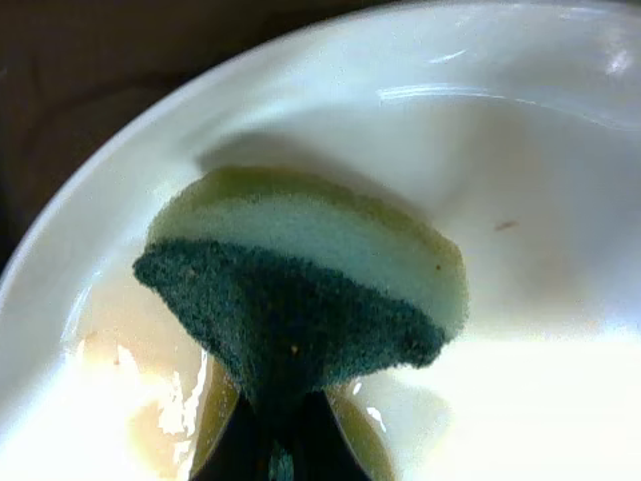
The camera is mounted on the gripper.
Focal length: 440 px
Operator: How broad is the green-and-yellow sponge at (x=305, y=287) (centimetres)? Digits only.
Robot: 5.2
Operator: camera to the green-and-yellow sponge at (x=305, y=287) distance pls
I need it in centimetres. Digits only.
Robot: 7.7
